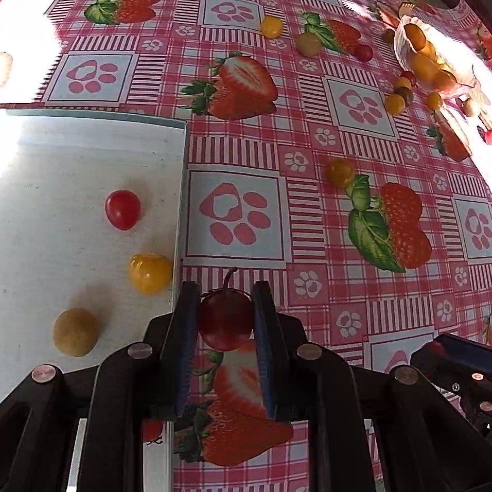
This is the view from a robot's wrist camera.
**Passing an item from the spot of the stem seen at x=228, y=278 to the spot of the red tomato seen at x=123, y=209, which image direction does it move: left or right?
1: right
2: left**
2

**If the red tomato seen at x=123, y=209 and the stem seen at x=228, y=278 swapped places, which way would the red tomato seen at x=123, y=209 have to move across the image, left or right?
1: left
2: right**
2

